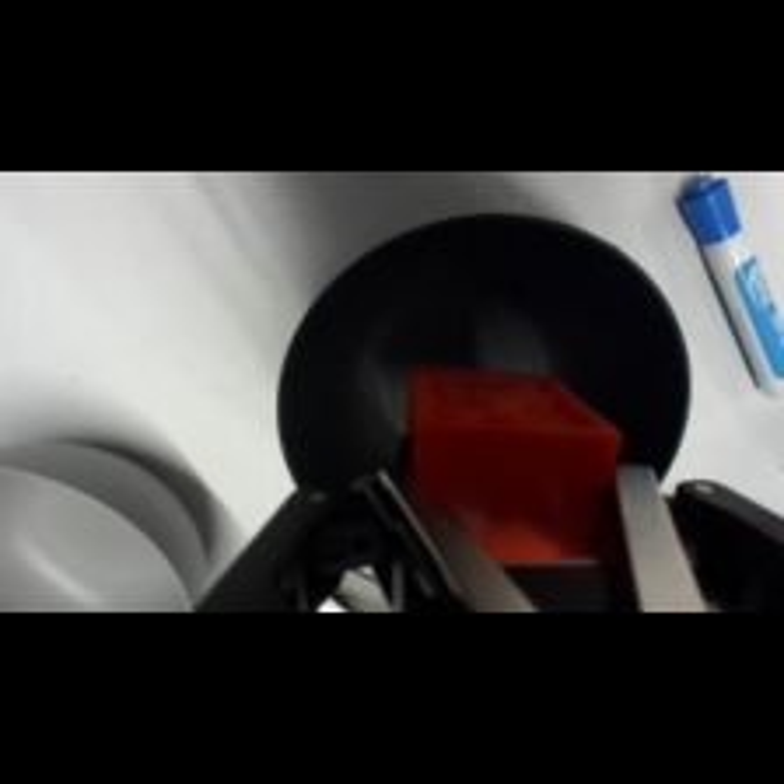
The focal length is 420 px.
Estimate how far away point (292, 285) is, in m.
0.223
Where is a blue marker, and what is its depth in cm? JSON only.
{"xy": [708, 208], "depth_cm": 19.0}
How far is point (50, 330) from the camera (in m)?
0.237
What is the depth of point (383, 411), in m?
0.239
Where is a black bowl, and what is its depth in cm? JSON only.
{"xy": [495, 292], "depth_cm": 21.5}
